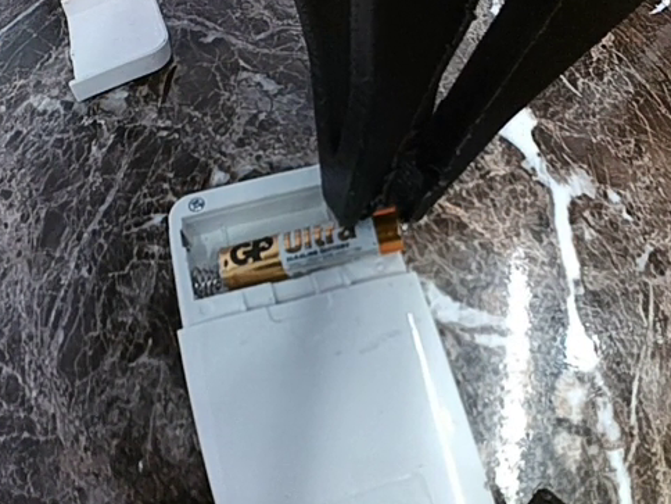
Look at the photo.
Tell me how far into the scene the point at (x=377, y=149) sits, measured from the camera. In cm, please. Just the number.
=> 8.1
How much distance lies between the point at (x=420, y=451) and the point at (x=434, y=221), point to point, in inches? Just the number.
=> 2.5
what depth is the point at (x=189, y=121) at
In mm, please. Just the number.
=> 139
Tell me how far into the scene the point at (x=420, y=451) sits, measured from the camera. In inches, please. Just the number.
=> 3.4
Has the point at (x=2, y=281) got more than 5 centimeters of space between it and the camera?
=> yep
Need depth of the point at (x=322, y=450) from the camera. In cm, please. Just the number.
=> 8.7
